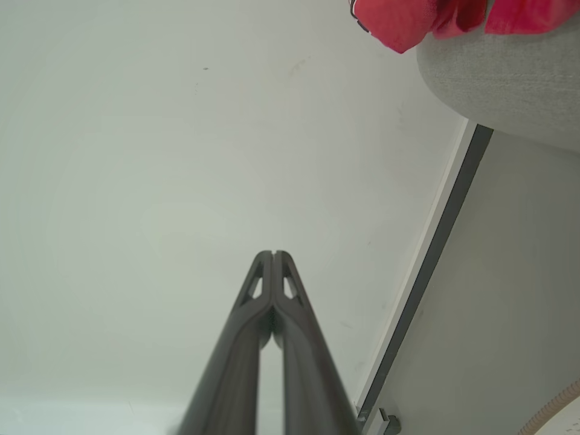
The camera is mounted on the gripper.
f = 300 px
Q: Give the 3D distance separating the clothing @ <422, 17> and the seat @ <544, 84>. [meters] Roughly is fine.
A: 0.10
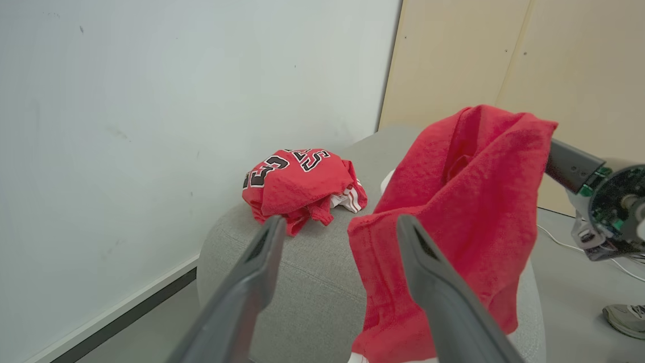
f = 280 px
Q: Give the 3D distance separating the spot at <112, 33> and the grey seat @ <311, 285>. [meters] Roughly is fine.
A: 0.51
